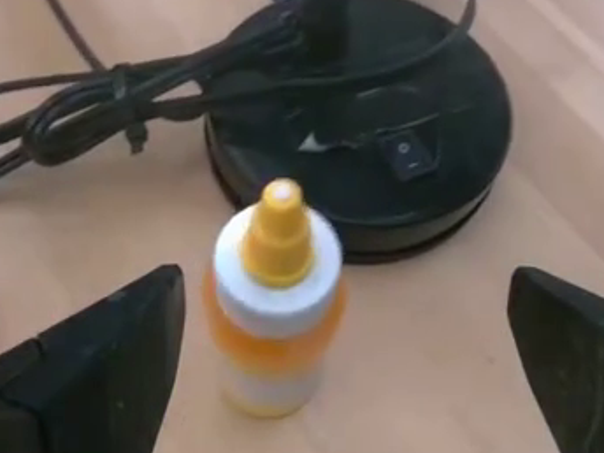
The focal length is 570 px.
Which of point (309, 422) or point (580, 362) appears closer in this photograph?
point (580, 362)

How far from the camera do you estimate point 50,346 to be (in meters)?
0.074

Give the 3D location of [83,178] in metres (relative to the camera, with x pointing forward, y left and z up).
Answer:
(0.234, 0.090, 0.020)

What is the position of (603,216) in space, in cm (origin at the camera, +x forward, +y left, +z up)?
(24.5, -13.0, 0.4)

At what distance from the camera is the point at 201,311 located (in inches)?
8.34

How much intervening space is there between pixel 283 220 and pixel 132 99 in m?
0.124

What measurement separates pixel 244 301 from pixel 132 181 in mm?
138

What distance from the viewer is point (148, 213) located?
229mm

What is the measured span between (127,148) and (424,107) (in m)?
0.125

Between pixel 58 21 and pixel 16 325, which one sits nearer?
pixel 16 325

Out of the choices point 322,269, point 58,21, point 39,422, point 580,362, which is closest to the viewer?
point 39,422

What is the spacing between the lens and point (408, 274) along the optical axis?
0.225m

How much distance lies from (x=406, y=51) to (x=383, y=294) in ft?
0.332

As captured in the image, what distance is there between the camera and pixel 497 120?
225 millimetres

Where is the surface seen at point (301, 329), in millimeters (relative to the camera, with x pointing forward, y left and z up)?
(122, 0, -22)

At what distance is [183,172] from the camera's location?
23.9cm

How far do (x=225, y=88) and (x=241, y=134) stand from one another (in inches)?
0.74

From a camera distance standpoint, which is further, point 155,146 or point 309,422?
point 155,146

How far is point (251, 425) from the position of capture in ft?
0.639

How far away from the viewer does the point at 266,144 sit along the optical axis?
21.4 centimetres

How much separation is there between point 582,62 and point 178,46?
8.03 inches

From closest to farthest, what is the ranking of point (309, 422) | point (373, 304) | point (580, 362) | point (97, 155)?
point (580, 362)
point (309, 422)
point (373, 304)
point (97, 155)

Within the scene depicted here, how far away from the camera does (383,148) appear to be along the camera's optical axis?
0.212 meters
